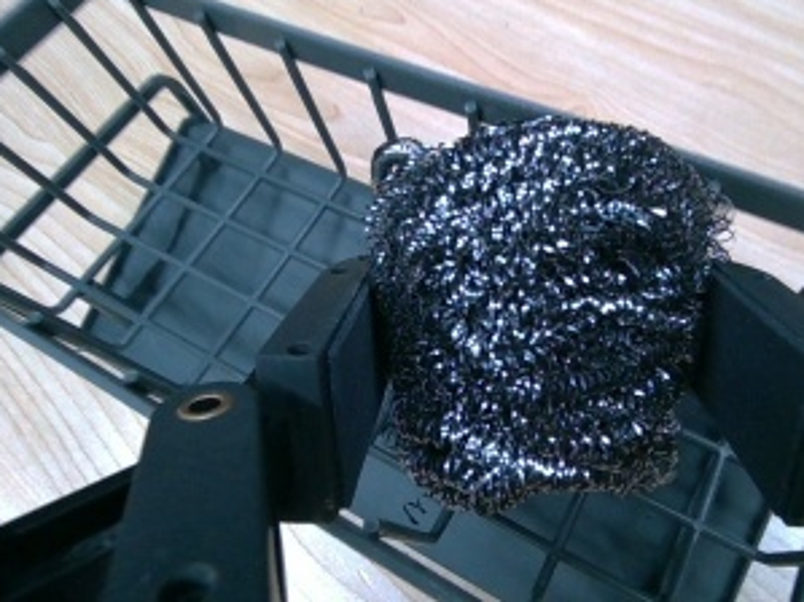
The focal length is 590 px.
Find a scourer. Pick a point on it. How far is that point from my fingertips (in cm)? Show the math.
Where the fingertips would meet: pixel (540, 313), depth ≈ 11.2 cm
Scourer: pixel (547, 224), depth ≈ 7.8 cm
Ahead = object depth − fingertip depth = 7.8 − 11.2 = -3.4 cm
Right of the fingertips ≈ -0.2 cm
Down from the fingertips ≈ -1.4 cm
Straight-line distance = √(ahead² + right² + down²) = √((-3.4)² + (-0.2)² + (-1.4)²) = 3.7 cm
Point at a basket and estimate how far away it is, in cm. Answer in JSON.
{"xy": [194, 178], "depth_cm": 20.6}
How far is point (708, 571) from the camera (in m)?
0.149
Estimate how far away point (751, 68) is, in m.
0.258
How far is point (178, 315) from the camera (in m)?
0.198
